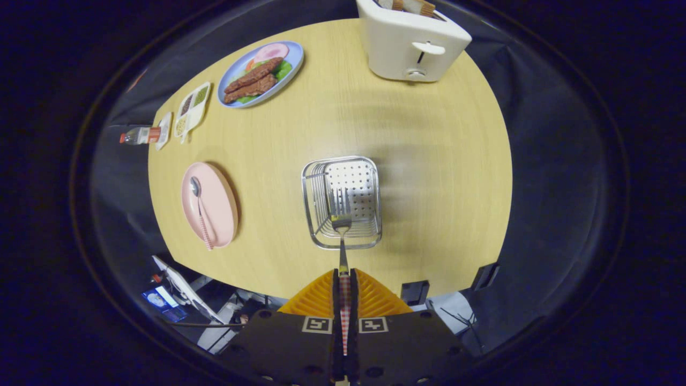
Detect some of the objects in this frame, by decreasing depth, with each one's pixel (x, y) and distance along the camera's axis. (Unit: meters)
1. pink plate: [218, 206]; 0.300 m
2. metal wire basket: [355, 177]; 0.257 m
3. grilled meat: [261, 86]; 0.208 m

